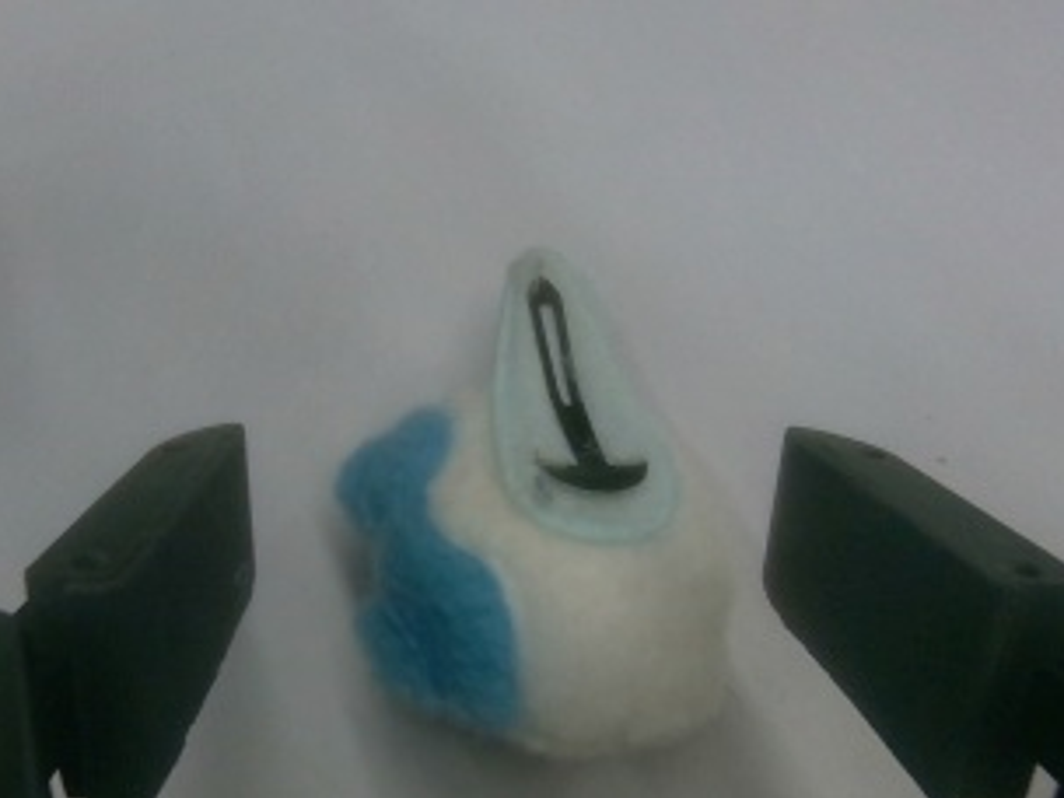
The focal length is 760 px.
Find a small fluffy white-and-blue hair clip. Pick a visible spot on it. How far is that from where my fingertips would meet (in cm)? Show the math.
Where the fingertips would meet: at (499, 478), depth ≈ 11.2 cm
Small fluffy white-and-blue hair clip: at (540, 579), depth ≈ 10.0 cm
Forward = object depth - fingertip depth = 10.0 - 11.2 = -1.2 cm
Right of the fingertips ≈ 0.4 cm
Down from the fingertips ≈ 1.2 cm
Distance = √(forward² + right² + down²) = √((-1.2)² + 0.4² + 1.2²) = 1.7 cm
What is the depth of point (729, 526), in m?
0.14
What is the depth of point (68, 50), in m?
0.25
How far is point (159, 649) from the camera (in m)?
0.07
